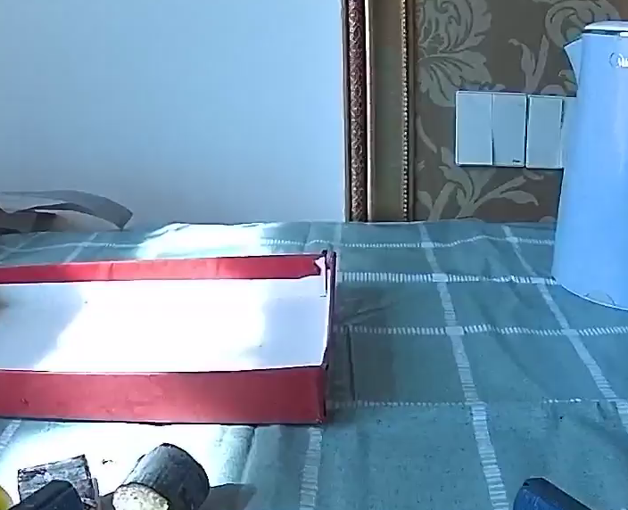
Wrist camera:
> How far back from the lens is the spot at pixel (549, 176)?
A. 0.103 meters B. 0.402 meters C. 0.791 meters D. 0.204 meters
C
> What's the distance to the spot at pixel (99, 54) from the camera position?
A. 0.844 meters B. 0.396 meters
A
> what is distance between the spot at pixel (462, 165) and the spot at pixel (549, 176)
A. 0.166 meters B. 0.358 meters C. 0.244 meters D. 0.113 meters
D
